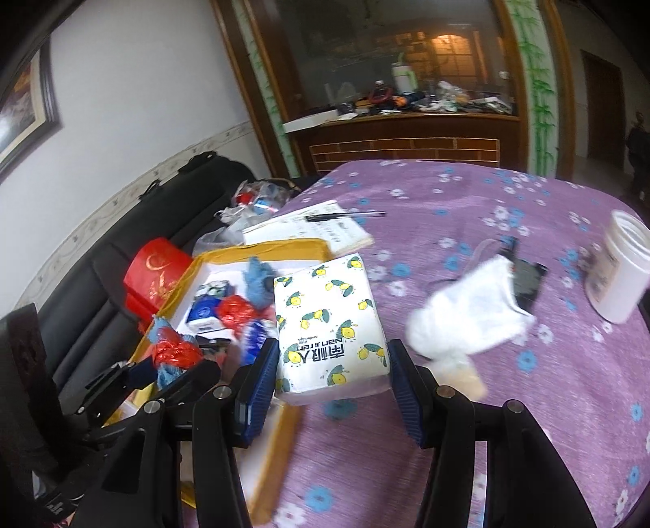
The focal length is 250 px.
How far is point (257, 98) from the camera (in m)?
1.234
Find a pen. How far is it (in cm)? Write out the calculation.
Position in the image: (364, 213)
Edges: (305, 219), (386, 212)
Size in pixels = sqrt((386 - 305)^2 + (219 - 212)^2) = 81 px
Physical size ≈ 14.5 cm
Distance = focal length * physical size / size in pixels = 250 * 14.5 / 81 = 44.8 cm
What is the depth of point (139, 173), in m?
0.968
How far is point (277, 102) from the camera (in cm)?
113.9
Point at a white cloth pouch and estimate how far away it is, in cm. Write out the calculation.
Position in the image: (332, 341)
Edges: (279, 335), (379, 322)
Size in pixels = sqrt((379 - 279)^2 + (335 - 322)^2) = 101 px
Physical size ≈ 4.8 cm
Distance = focal length * physical size / size in pixels = 250 * 4.8 / 101 = 11.9 cm
